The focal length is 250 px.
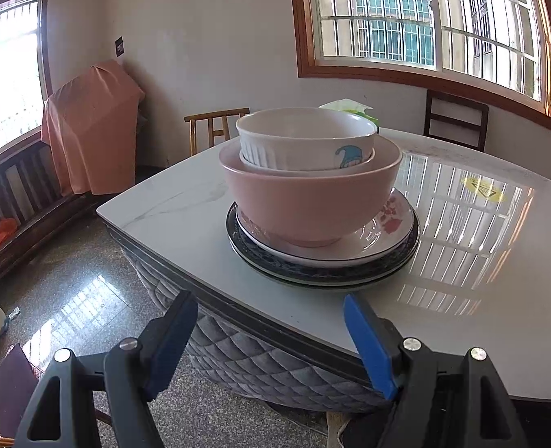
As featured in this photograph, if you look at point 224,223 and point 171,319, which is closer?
point 171,319

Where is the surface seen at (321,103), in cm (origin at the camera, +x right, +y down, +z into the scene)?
(25.5, -66.4, 124.6)

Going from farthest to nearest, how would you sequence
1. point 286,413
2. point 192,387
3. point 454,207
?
point 192,387
point 286,413
point 454,207

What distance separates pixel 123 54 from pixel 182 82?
980mm

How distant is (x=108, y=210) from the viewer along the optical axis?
0.36 metres

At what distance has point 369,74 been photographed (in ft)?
3.40

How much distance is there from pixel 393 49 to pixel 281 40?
642mm

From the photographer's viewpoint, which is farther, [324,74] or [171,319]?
[324,74]

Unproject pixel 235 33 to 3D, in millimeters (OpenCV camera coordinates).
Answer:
(-244, -1191, 1215)

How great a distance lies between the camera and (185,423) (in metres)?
0.61

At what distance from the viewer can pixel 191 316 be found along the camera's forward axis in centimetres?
10.2

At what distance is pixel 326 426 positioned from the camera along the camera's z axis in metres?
0.58

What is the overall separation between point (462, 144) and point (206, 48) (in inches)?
65.48

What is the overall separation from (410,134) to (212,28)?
144.8cm

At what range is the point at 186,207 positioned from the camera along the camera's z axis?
341mm

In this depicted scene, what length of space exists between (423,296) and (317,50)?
4.902ft

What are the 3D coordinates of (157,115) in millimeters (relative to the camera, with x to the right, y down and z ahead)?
(-1042, -964, 1884)

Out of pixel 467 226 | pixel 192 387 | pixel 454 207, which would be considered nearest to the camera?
pixel 467 226

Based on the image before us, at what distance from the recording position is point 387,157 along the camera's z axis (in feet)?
0.59

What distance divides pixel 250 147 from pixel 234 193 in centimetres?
3.8

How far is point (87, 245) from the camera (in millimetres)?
1467

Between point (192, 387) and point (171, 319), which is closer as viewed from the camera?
point (171, 319)

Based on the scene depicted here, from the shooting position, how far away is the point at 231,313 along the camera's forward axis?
222mm
